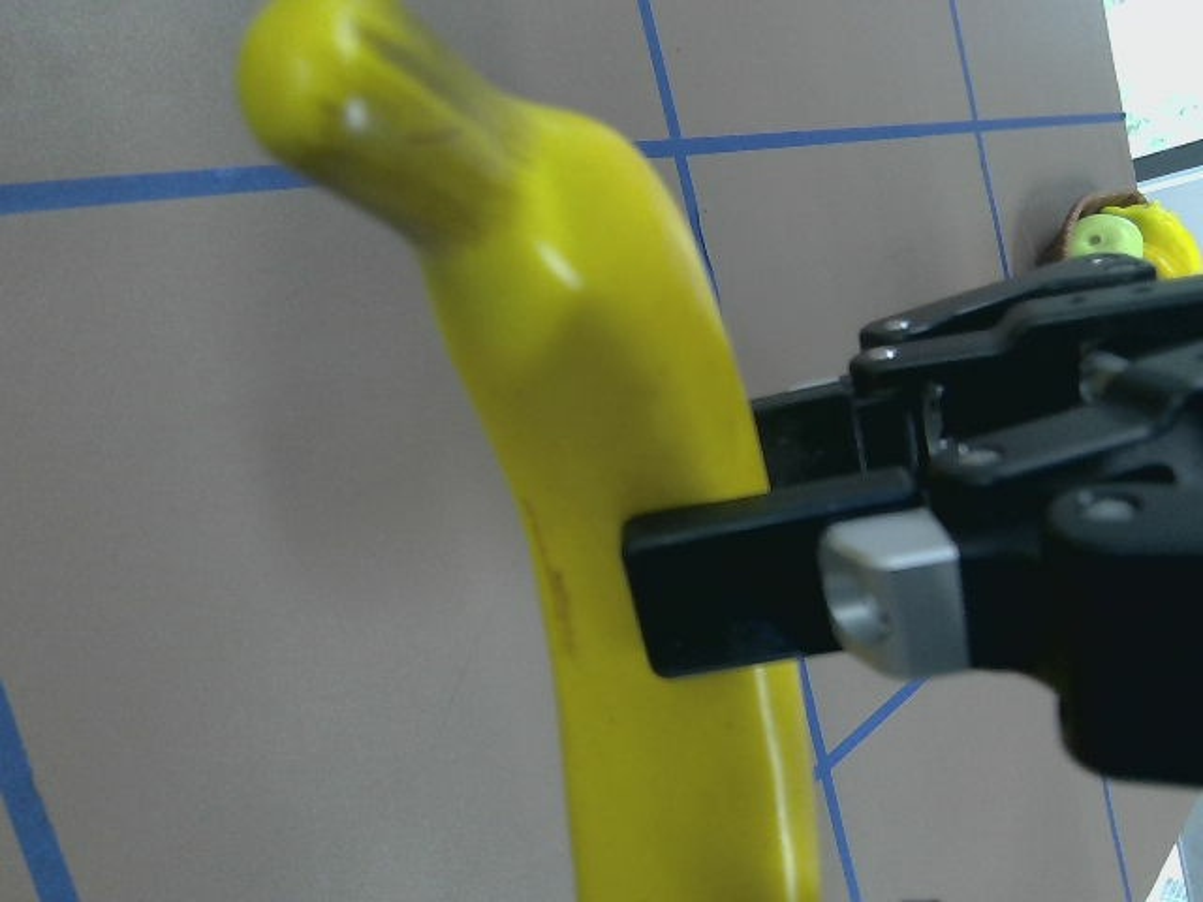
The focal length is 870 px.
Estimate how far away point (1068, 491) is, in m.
0.089
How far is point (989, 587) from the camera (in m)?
0.089
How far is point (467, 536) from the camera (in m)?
0.403
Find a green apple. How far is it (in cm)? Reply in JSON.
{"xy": [1104, 233], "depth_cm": 80.1}
